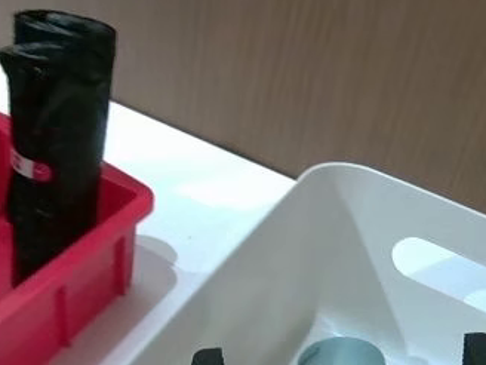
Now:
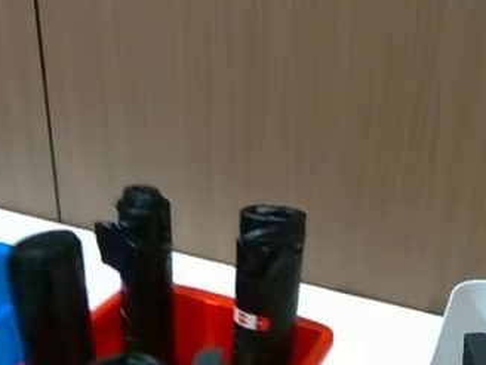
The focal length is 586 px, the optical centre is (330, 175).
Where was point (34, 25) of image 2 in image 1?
out of view
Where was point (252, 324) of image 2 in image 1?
[28, 171]
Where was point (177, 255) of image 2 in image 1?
hidden
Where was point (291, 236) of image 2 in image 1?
[83, 60]
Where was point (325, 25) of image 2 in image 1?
out of view
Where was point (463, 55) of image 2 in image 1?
out of view
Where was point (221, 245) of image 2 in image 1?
hidden
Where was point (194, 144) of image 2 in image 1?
out of view
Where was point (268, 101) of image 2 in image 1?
out of view
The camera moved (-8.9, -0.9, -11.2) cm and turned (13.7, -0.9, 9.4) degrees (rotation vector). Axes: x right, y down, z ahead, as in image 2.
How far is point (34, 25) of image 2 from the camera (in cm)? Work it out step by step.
Same point in image 1: out of view, so can't triangulate
Depth by eye ≈ 63.6 cm
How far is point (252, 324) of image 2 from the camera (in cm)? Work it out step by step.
Same point in image 1: (28, 171)
Lens distortion: small
With the camera's turn undone = (28, 171) rotated by (-13.7, 0.9, -9.4) degrees = (44, 363)
Shift in x = 44 - 252 = -208 px
Pixels from centre = 44 - 330 = -286 px
Depth = (focal length · move right - pixels from centre · move ahead) / shift = (586 · (-8.9) - (-286) · (-11.2)) / (-208) = (-5215.4 - 3203.2) / (-208) = -8418.6 / (-208) = 40.5 cm
